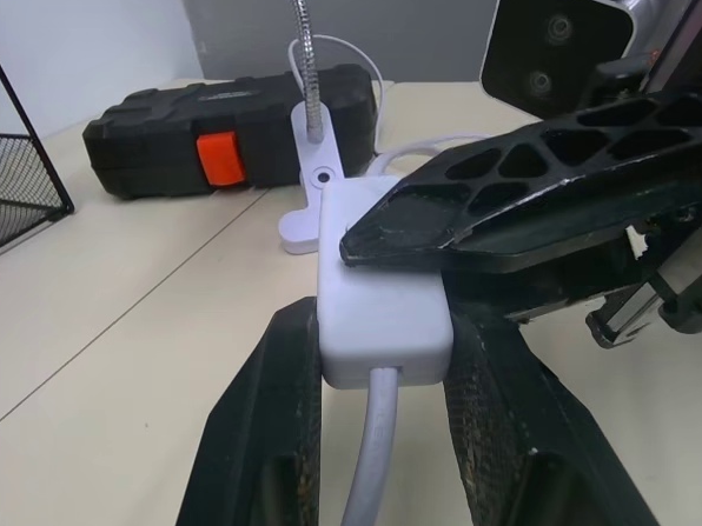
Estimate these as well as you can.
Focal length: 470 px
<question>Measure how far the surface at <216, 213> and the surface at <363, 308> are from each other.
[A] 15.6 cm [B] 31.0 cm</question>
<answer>B</answer>
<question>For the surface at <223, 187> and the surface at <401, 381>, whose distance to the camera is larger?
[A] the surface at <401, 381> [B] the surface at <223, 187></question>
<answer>B</answer>
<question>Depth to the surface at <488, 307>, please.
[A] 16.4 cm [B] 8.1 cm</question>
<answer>B</answer>
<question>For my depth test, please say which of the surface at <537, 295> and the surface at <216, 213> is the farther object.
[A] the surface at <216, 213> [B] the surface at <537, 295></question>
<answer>A</answer>
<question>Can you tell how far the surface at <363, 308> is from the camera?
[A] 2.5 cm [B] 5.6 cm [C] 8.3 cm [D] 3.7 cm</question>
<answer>C</answer>
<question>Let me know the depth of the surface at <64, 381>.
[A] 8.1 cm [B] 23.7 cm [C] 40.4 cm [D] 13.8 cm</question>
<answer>B</answer>
